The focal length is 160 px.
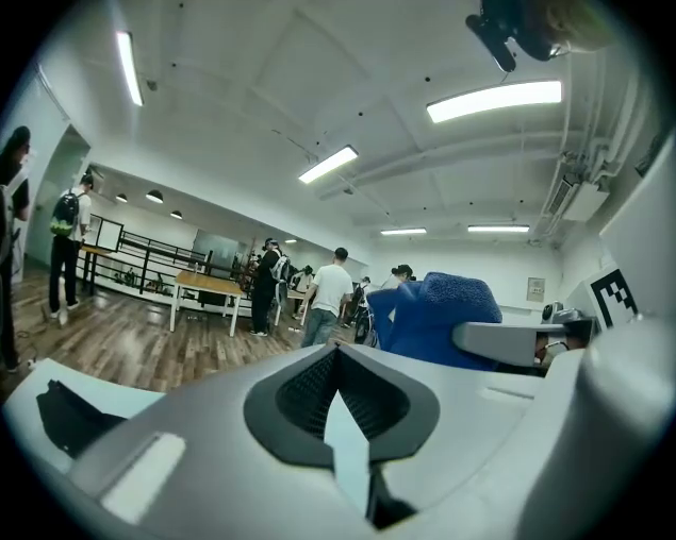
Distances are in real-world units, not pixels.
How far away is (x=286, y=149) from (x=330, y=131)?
1.020m

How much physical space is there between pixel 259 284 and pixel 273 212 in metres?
1.804

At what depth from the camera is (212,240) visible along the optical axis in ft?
18.471

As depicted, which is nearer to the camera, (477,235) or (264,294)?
(264,294)

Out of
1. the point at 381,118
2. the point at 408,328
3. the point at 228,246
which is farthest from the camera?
the point at 228,246

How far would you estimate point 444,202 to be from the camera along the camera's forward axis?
116.49 inches

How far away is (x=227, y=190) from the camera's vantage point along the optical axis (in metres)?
2.631

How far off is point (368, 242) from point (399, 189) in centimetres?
270.2

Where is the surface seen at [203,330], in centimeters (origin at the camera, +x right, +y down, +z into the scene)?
(-203.1, 92.9, 194.4)

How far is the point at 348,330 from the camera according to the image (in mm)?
4290

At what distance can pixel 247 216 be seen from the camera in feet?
9.866

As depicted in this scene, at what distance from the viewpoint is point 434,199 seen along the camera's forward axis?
302.5cm

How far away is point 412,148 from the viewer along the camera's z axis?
6.765 ft

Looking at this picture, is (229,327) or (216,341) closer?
(216,341)

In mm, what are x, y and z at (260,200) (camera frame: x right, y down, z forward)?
(-1695, -1517, 3125)

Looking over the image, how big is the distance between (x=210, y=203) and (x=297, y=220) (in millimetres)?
1984

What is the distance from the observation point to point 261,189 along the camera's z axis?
308.7cm
